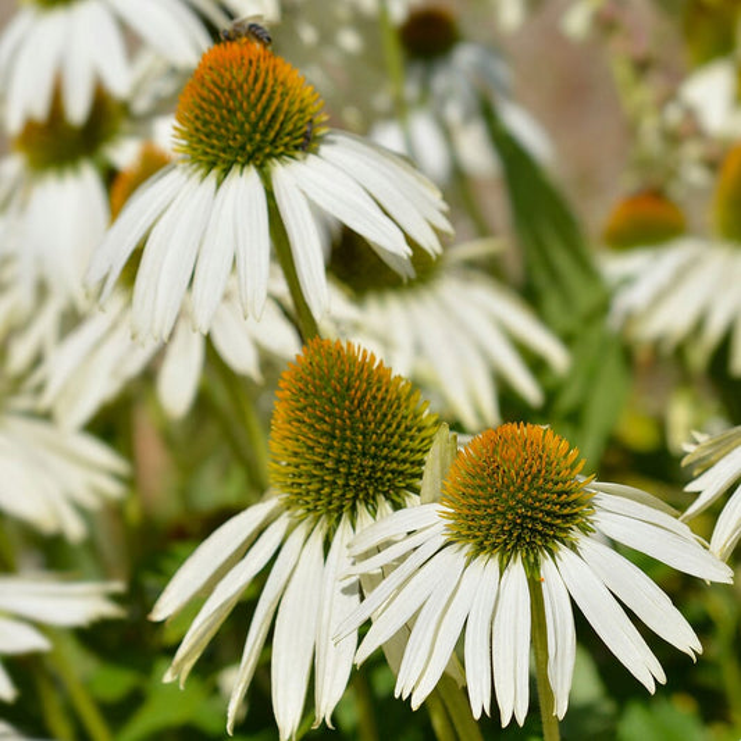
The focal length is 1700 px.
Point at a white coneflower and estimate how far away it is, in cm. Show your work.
Location: (307, 526)
Edges: (230, 729), (371, 356)
Span in the image = √((371 - 230)² + (729 - 356)²) = 399 px
Actual span ≈ 8.3 cm
Depth = focal length · actual span / span in the image = 1700 · 8.3 / 399 = 35.4 cm
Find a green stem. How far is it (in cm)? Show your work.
Location: (291, 273)
Edges: (269, 192), (310, 338)
Span in the image = √((310 - 269)² + (338 - 192)²) = 152 px
Actual span ≈ 3.2 cm
Depth = focal length · actual span / span in the image = 1700 · 3.2 / 152 = 35.8 cm
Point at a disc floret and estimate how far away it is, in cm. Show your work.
Location: (346, 433)
Edges: (338, 341), (352, 516)
Span in the image = √((352 - 338)² + (516 - 341)²) = 176 px
Actual span ≈ 3.7 cm
Depth = focal length · actual span / span in the image = 1700 · 3.7 / 176 = 35.7 cm
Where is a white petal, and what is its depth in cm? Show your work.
Location: (328, 623)
Edges: (328, 723), (345, 517)
Span in the image = √((345 - 328)² + (723 - 517)²) = 207 px
Actual span ≈ 4.0 cm
Depth = focal length · actual span / span in the image = 1700 · 4.0 / 207 = 32.9 cm
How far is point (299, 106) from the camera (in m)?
0.38
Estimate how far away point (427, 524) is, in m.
0.33
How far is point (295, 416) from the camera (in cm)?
35.7
